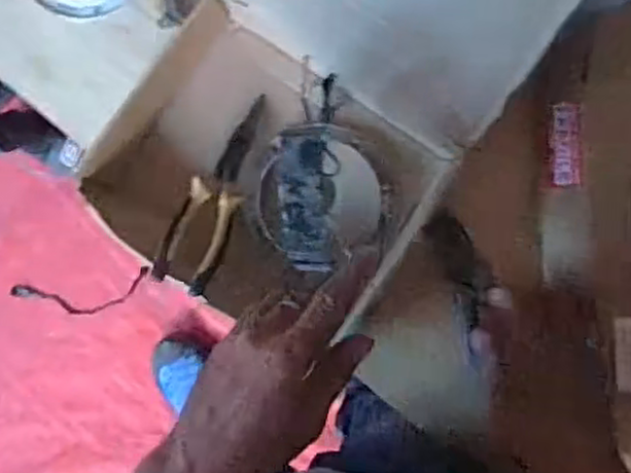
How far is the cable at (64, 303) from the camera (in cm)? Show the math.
Endpoints: (9, 293), (149, 273)
Physical span ≈ 28.9 cm
Span in the image = sqrt((149 - 9)^2 + (293 - 273)^2) = 141 px
Focal length ≈ 720 px
Depth = focal length * physical span / span in the image = 720 * 28.9 / 141 = 147.6 cm
